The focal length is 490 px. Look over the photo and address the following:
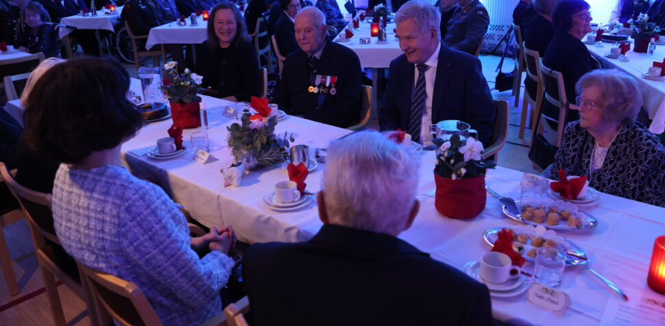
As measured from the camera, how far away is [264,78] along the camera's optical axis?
12.5 feet

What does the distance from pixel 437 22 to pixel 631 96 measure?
1.08 metres

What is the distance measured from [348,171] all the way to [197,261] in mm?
687

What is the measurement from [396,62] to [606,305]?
2035mm

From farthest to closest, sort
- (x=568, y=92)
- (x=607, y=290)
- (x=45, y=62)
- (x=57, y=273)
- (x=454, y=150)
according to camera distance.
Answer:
1. (x=568, y=92)
2. (x=45, y=62)
3. (x=57, y=273)
4. (x=454, y=150)
5. (x=607, y=290)

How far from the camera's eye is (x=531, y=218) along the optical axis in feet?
5.40

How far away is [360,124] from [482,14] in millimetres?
3050

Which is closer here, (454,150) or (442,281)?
(442,281)

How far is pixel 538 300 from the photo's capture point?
1.25 m

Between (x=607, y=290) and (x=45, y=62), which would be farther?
(x=45, y=62)

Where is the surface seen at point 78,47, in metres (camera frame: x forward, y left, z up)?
(10.17, 5.24, 2.37)

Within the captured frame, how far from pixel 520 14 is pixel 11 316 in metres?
6.12

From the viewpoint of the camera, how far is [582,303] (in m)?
1.25

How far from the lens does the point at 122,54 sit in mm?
8856

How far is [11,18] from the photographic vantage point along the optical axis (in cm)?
692

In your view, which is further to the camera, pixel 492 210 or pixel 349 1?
pixel 349 1

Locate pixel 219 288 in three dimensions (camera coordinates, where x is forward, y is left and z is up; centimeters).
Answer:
(160, 37, -41)

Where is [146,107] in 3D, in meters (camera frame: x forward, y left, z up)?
(3.09, 1.17, 0.35)

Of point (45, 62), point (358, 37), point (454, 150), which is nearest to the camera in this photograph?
point (454, 150)

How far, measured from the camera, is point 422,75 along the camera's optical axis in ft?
9.38

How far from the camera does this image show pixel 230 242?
1879mm

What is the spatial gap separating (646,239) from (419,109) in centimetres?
160

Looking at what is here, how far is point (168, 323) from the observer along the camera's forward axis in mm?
1522
